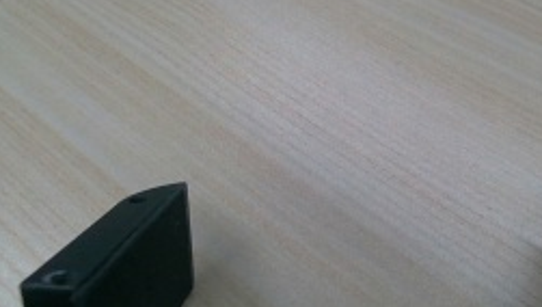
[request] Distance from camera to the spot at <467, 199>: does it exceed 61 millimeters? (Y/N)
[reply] Y
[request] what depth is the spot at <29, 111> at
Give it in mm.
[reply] Approx. 130 millimeters
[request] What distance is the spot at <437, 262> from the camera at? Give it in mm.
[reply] Approx. 96 millimeters
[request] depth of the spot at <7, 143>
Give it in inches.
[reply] Approx. 4.9 inches
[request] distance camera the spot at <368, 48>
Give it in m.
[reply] Approx. 0.129 meters
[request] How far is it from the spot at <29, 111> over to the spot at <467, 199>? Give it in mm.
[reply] Approx. 112 millimeters
